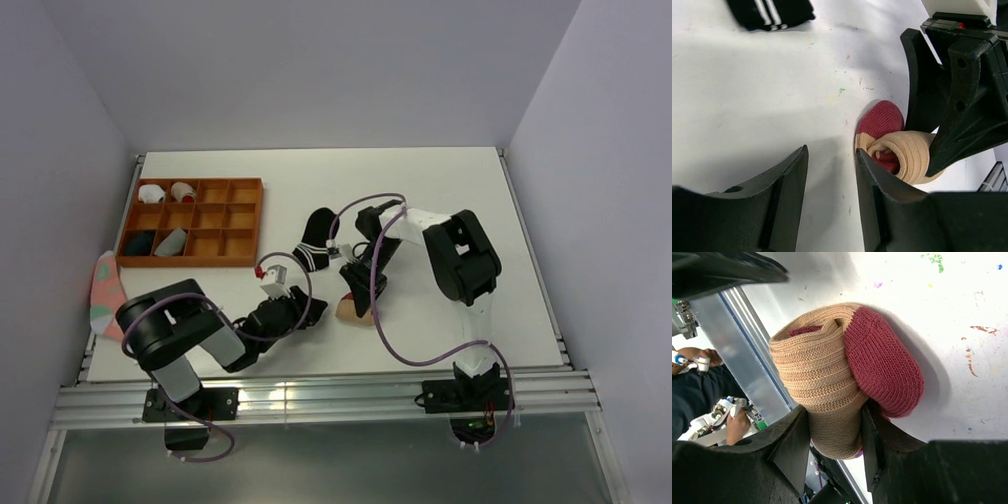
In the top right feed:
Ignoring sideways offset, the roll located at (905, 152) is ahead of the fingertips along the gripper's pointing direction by 0.9 cm.
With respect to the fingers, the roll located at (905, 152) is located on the right.
